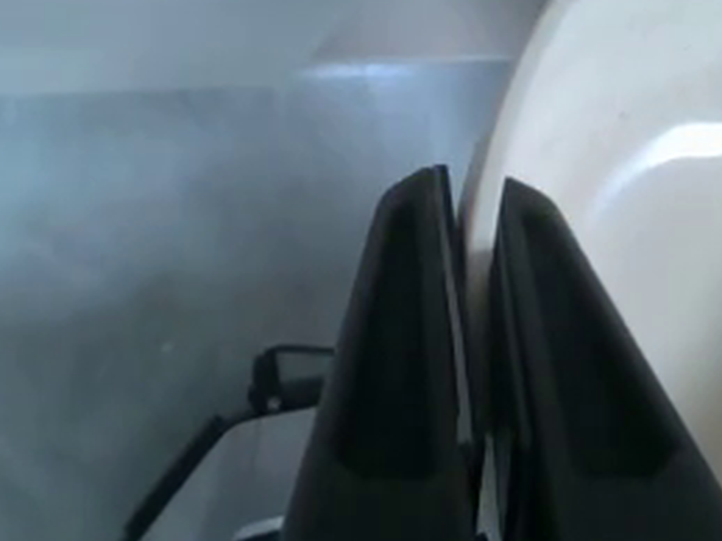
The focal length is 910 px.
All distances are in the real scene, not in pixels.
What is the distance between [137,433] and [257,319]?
172 mm

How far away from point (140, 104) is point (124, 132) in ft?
0.114

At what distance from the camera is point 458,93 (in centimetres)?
106.6

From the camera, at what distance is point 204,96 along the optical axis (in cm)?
98.7

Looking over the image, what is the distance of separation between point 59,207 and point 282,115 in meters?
0.256

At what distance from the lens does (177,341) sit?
97.1 cm

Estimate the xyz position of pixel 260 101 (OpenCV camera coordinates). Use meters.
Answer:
(-0.110, -0.187, 1.004)

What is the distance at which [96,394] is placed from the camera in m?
0.946

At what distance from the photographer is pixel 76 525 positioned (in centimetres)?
93.2

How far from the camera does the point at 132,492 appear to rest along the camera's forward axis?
94.9 cm

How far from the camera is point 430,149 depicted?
41.59 inches

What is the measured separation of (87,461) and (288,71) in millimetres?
445

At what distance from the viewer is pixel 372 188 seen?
40.79 inches

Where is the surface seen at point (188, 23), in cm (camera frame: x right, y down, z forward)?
(-11.8, -16.9, 62.1)

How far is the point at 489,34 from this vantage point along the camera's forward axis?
0.936m

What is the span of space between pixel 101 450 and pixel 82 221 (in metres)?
0.236

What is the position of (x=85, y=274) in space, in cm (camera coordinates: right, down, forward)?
(-28.4, 0.4, 94.8)
